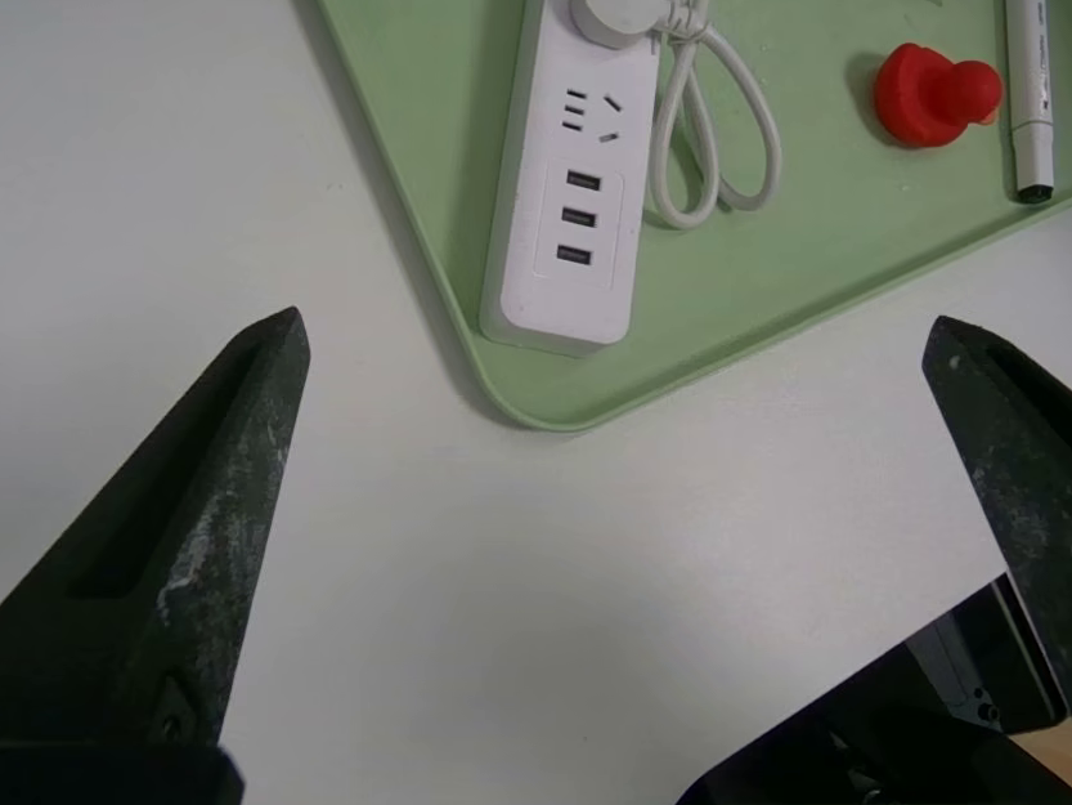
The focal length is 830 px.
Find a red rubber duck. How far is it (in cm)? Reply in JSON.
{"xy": [929, 95], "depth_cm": 36.5}
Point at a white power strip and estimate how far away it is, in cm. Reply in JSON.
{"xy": [582, 147], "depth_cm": 29.8}
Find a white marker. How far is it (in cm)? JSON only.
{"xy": [1027, 50], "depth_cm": 40.4}
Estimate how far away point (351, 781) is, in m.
0.278
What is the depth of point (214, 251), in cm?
28.7
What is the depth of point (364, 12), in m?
0.311
